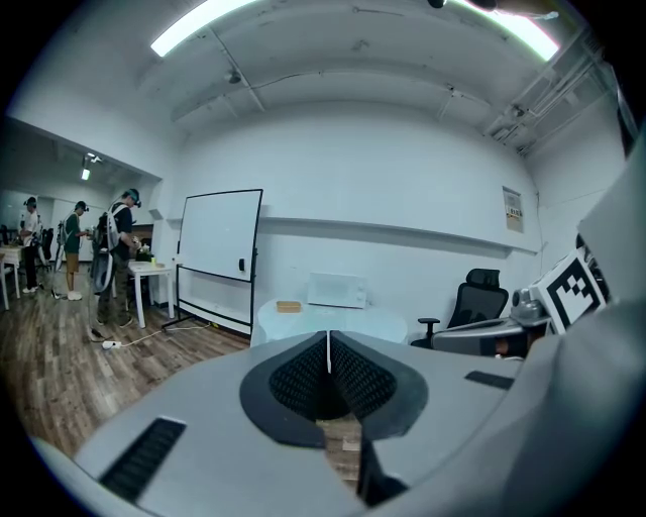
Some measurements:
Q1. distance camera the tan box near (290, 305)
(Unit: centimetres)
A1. Depth: 97.6 centimetres.

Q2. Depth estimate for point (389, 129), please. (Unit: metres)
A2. Around 1.290 metres.

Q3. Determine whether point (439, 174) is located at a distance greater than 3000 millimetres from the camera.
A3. No.

